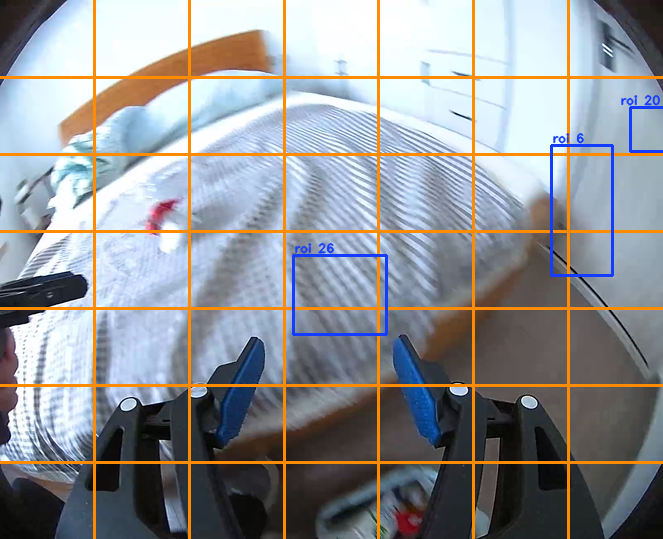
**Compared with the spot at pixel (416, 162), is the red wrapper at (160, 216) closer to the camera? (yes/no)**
Yes.

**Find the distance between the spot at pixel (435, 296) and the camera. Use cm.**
25.1

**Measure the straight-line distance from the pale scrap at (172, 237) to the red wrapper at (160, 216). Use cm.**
4.7

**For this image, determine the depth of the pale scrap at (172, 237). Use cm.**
33.6

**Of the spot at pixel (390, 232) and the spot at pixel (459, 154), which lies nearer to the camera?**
spot at pixel (390, 232)

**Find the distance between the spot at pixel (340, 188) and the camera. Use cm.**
39.1

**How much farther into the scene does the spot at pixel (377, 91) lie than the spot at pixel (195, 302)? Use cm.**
101.2

